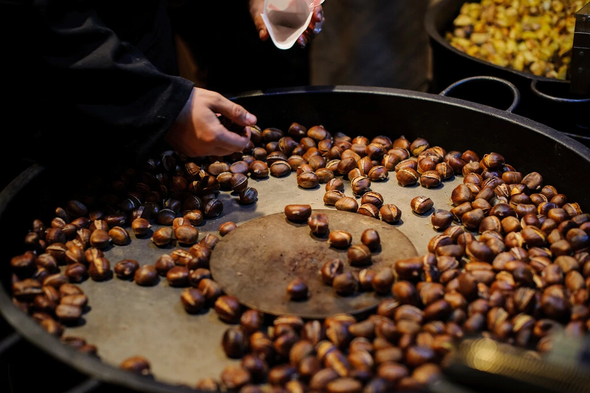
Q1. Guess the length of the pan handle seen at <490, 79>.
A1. 0.129 metres

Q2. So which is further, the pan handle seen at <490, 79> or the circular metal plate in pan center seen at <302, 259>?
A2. the pan handle

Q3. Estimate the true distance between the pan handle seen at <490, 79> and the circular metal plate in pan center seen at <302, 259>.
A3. 0.511 metres

